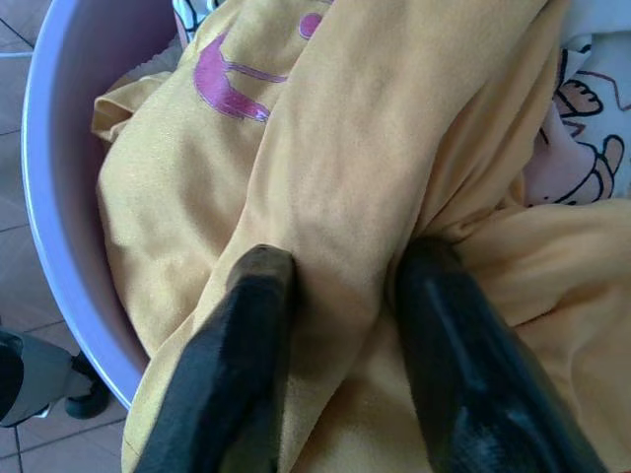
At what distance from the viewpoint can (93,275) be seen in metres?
0.141

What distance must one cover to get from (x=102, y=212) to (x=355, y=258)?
0.106m

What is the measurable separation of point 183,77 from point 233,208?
0.186ft

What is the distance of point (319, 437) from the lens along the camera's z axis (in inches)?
3.61

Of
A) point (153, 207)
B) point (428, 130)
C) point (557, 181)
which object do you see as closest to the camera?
point (428, 130)

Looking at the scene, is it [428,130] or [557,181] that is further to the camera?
[557,181]

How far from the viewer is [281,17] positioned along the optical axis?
0.405 feet

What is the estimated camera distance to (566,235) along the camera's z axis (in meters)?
0.090

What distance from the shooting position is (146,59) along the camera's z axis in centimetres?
18.6

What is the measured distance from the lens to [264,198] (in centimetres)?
10.4

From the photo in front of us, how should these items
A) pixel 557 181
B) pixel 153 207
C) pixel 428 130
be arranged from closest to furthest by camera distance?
pixel 428 130 < pixel 557 181 < pixel 153 207

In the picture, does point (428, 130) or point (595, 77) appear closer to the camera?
point (428, 130)

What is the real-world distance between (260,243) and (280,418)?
0.144ft

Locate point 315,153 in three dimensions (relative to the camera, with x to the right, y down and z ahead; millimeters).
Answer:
(0, -18, 90)

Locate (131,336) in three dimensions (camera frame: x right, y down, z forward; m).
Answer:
(-0.064, 0.036, 0.138)

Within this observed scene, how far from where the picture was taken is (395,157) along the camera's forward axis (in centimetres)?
8.0

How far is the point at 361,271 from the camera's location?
3.30 inches

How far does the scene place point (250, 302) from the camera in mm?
68

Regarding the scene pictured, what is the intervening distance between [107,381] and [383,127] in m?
0.123

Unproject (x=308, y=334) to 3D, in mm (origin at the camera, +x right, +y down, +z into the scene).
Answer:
(-2, 23, 89)

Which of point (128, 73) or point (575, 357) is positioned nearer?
point (575, 357)

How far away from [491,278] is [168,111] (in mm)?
118
